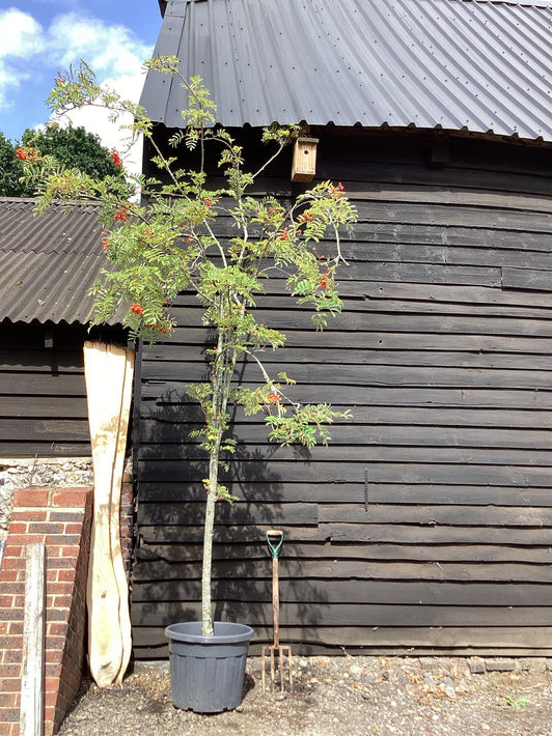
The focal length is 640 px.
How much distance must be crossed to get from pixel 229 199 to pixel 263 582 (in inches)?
122

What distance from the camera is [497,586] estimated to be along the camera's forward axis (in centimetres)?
507

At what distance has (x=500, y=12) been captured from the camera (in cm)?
745

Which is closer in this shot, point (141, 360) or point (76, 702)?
point (76, 702)

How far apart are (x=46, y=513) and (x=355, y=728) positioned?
239 cm

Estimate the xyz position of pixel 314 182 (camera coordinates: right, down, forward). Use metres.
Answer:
(0.33, -1.59, 5.47)

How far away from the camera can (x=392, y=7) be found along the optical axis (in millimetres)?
7177

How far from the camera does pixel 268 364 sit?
5.15 meters

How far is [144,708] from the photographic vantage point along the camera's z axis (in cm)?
414

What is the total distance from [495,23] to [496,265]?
3.55 m

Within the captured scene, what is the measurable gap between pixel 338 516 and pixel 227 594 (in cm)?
104

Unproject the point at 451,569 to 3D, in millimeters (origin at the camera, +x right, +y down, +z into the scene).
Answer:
(1392, 1597, 5049)

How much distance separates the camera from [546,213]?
564 cm

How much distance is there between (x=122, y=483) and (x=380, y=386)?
2.24 metres

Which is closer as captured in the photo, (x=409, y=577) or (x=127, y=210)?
(x=127, y=210)

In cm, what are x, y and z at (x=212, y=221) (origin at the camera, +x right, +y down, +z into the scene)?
(-53, -122, 530)

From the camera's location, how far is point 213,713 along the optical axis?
397 cm

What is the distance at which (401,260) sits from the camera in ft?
17.7

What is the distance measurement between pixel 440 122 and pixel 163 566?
421 centimetres

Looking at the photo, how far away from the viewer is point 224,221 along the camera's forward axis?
5.31 m
